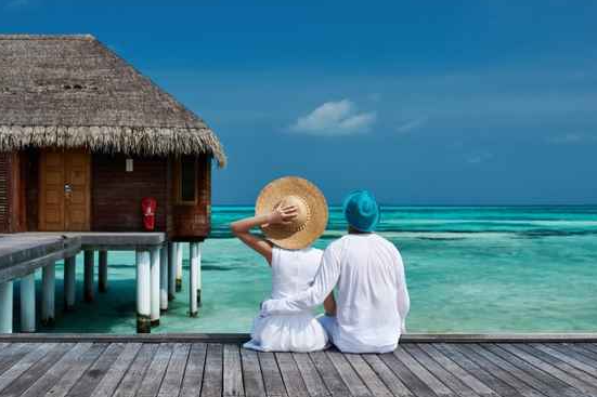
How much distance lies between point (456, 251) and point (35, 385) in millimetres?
33253

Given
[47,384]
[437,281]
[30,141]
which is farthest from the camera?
[437,281]

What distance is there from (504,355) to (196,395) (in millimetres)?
2312

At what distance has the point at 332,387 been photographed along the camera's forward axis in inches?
155

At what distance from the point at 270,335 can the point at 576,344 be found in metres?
2.39

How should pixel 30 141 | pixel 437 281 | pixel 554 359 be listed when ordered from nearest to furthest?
pixel 554 359 < pixel 30 141 < pixel 437 281

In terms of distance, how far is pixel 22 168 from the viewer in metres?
13.6

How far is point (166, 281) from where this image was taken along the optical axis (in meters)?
16.3

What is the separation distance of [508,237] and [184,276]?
28.3 meters

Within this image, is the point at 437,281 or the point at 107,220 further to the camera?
the point at 437,281

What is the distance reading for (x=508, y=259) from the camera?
1262 inches

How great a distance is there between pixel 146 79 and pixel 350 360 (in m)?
11.5

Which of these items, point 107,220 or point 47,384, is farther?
point 107,220

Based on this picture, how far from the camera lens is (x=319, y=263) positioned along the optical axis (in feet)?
14.8

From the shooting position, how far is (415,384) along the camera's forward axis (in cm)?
407

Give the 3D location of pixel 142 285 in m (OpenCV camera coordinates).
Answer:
(-2.98, 1.66, 12.95)

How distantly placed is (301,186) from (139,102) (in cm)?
1020

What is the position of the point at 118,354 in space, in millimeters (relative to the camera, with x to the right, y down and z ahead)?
(-1235, 1071, 4662)

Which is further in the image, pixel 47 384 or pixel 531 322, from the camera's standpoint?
pixel 531 322

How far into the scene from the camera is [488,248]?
3799 centimetres

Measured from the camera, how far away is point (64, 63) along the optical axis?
15.0 meters

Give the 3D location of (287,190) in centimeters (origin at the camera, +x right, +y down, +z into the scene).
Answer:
(-7, -5, 453)

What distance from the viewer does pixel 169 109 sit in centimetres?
1387
